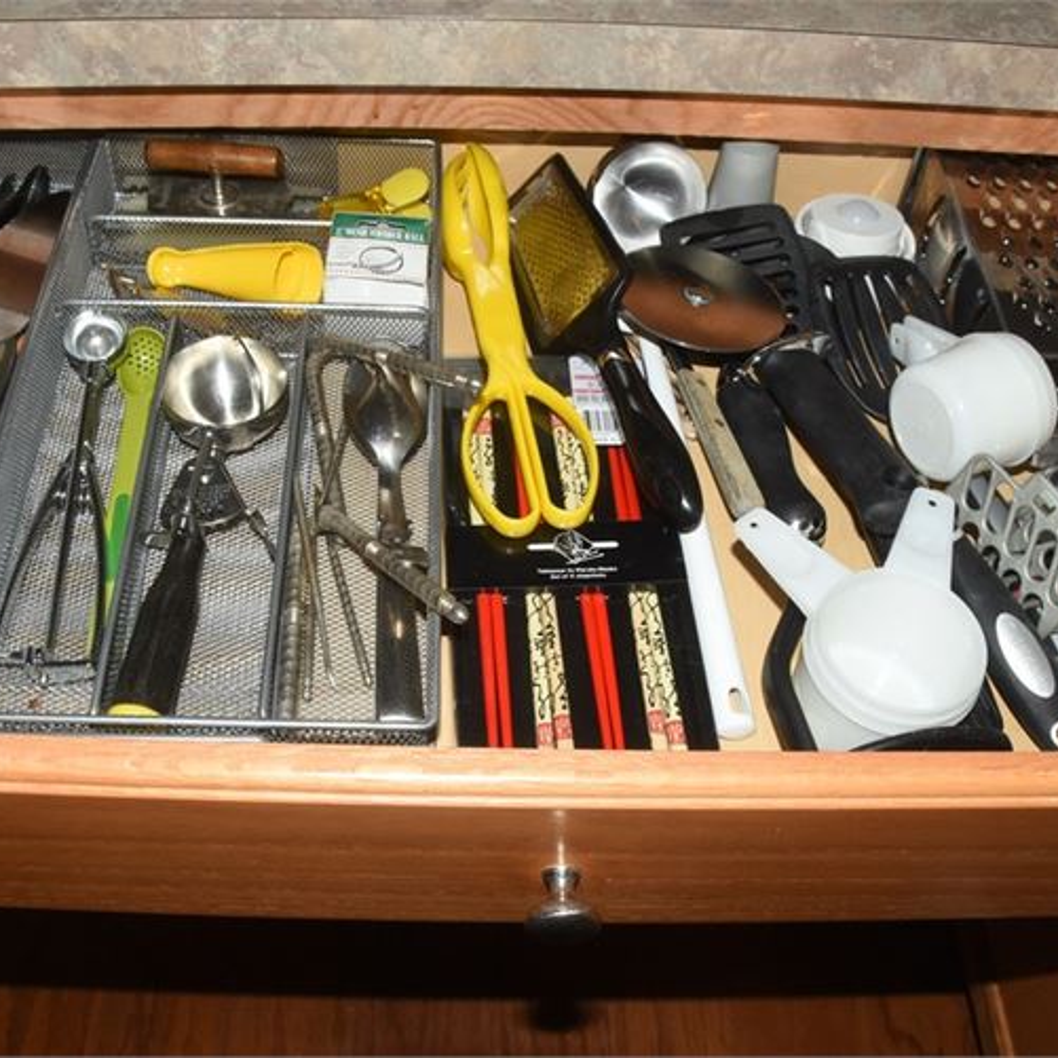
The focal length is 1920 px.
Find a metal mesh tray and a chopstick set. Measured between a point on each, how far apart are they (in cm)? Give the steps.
Metal mesh tray: at (229, 552), depth ≈ 109.7 cm
Chopstick set: at (569, 611), depth ≈ 107.0 cm
Difference across the image ≈ 19.7 cm
Depth difference = 109.7 - 107.0 = 2.7 cm
Total distance = sqrt(difference across the image^2 + depth difference^2) = sqrt(19.7^2 + 2.7^2) = 19.9 cm
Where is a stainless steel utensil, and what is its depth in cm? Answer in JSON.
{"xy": [218, 427], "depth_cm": 109.8}
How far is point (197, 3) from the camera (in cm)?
105.4
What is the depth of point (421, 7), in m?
1.06
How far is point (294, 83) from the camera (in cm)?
107.4
